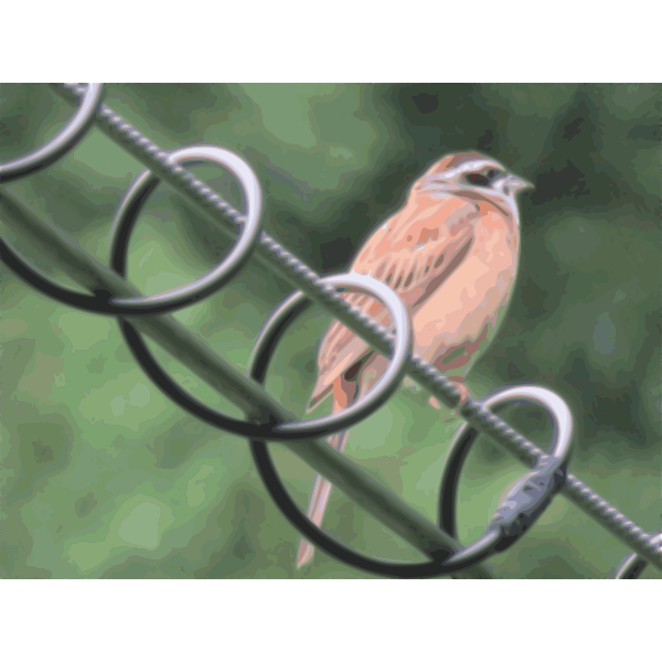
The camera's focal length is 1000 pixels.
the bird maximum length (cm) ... 15
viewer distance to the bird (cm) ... 34
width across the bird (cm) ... 5
